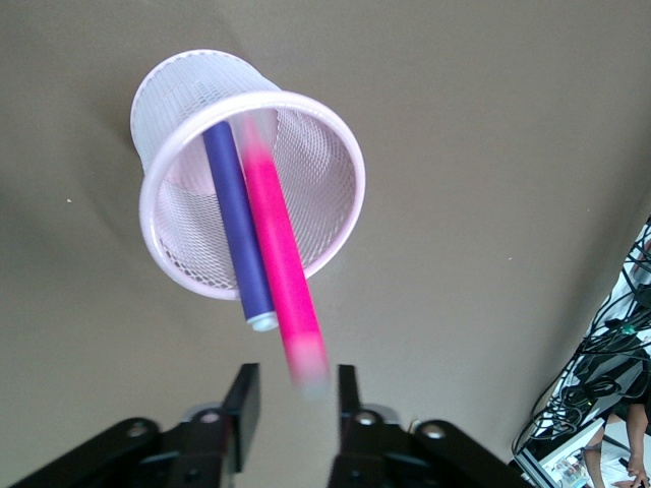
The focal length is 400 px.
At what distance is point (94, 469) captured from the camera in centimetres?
9.4

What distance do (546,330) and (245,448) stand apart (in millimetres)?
702

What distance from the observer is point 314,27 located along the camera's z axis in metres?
0.220

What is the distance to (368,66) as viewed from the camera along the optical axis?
24.9 cm

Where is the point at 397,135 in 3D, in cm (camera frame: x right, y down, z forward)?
(5.1, -8.1, 29.0)

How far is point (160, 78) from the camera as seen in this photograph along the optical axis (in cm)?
18.5

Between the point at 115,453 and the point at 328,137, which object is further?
the point at 328,137

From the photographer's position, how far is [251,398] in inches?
5.68

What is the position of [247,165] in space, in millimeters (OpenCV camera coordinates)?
(-34, -34, 167)

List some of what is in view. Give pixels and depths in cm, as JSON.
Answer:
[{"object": "dark purple pen", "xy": [234, 225], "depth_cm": 16.3}, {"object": "magenta pen", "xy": [277, 275], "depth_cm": 15.1}, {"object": "pink holder", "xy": [351, 173], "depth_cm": 16.8}]

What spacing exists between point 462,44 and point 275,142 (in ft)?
0.497

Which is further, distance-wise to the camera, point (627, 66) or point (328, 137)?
point (627, 66)

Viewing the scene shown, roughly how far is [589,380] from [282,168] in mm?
1142

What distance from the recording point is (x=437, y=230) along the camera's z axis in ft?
1.238

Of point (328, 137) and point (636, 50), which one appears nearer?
point (328, 137)

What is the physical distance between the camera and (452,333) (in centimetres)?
51.9

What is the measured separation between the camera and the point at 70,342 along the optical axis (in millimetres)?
258

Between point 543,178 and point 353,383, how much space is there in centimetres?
37.0
